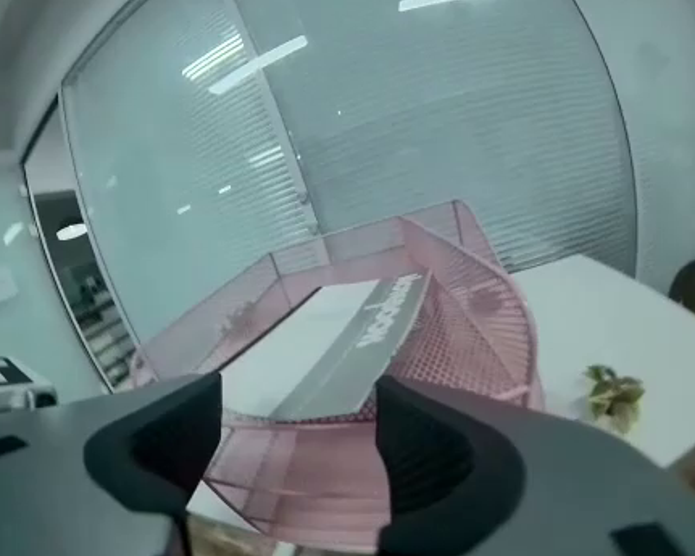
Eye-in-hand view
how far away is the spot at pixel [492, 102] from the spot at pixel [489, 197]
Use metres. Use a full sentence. The real-world distance between the spot at pixel [489, 197] and the spot at pixel [492, 102] is approximately 0.266 m.
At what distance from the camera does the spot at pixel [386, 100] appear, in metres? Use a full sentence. The spot at pixel [386, 100] is at a depth of 0.579 m.
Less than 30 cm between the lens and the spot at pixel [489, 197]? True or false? False
